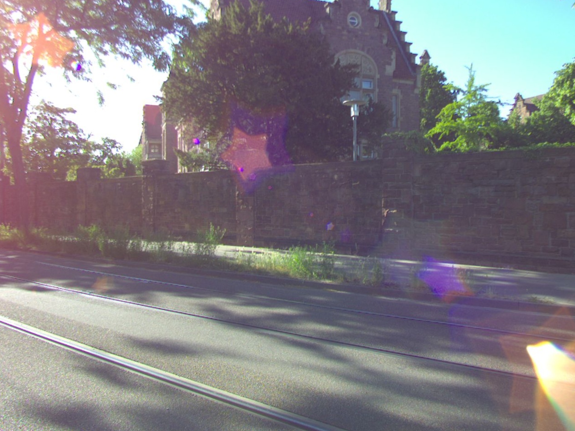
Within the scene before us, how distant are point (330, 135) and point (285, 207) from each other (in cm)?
752

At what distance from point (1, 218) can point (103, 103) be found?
31.6 feet

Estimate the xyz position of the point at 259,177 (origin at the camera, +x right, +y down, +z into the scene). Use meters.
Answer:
(-0.80, -1.06, 13.14)

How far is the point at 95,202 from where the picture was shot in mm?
18735

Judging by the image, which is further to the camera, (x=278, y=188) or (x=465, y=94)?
(x=465, y=94)

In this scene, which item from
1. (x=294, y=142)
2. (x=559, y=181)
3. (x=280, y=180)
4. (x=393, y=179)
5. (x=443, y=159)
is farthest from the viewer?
(x=294, y=142)

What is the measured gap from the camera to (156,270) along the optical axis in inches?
406

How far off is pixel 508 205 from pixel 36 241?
1407cm

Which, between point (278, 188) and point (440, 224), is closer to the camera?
point (440, 224)

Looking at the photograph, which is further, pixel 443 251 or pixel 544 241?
pixel 443 251

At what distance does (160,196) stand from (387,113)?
10289mm

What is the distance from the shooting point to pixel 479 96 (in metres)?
45.4

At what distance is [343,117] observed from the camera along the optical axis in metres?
17.9

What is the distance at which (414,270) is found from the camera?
8975mm

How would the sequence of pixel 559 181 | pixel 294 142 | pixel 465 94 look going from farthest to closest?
pixel 465 94
pixel 294 142
pixel 559 181

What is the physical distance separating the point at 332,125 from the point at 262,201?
6527 millimetres

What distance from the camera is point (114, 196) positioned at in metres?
17.8

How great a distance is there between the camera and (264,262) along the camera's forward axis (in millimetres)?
9483

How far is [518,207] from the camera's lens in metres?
8.98

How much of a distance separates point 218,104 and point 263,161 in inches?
324

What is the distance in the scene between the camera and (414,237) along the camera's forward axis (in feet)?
33.8

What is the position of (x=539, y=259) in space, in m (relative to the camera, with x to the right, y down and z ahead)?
(4.78, 0.81, 8.72)

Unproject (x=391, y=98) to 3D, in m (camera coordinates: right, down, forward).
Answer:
(7.51, -8.21, 32.63)
